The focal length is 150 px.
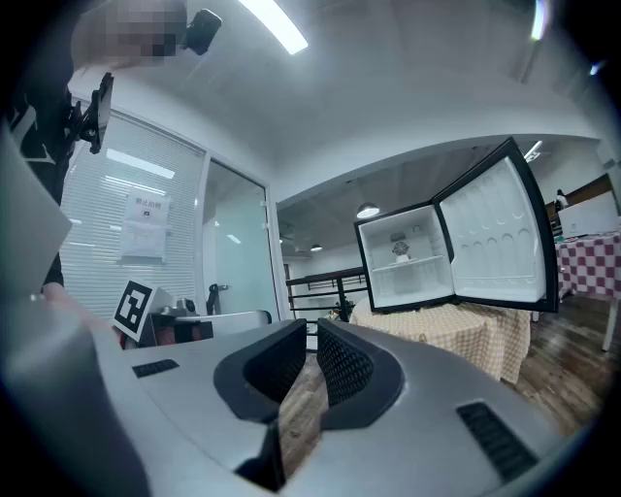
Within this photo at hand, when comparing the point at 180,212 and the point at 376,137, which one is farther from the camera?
the point at 376,137

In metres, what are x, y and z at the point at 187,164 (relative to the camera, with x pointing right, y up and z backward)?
(-1.065, 0.724, -0.949)

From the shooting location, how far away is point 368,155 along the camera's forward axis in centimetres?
156.9

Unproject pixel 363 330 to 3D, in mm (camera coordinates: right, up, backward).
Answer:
(37, -57, -91)

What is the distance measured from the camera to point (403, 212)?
62.0cm

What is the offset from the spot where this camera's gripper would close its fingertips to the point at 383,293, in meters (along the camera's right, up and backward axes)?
(0.452, -0.226, -0.714)

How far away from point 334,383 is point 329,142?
2352 mm

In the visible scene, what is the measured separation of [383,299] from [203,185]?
162.8 cm

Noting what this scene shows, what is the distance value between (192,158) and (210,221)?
0.618 m

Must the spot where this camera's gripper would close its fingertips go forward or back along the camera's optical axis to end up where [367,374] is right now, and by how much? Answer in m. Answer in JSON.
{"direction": "back", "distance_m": 0.051}

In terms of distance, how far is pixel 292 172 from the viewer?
6.772 feet

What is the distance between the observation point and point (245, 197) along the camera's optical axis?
1.639 meters

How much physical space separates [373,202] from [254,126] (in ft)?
9.704

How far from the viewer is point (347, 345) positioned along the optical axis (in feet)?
0.246

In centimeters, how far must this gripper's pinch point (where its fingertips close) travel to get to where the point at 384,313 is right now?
71.3

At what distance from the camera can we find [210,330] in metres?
0.133

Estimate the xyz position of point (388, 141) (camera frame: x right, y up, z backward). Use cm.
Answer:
(96.7, 132.6, -146.1)

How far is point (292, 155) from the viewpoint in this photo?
2.098 metres

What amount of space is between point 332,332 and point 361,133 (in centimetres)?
229.2

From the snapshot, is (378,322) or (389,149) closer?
(378,322)

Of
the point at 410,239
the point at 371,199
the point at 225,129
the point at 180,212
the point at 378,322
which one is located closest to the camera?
the point at 378,322

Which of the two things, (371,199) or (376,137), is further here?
(371,199)

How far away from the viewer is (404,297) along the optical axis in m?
0.666

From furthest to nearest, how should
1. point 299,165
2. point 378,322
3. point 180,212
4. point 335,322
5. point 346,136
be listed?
1. point 299,165
2. point 346,136
3. point 180,212
4. point 378,322
5. point 335,322

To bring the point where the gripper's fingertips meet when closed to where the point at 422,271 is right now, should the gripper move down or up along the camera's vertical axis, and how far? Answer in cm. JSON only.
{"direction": "down", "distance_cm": 8.1}

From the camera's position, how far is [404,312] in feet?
1.941

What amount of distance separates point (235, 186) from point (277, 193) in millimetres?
750
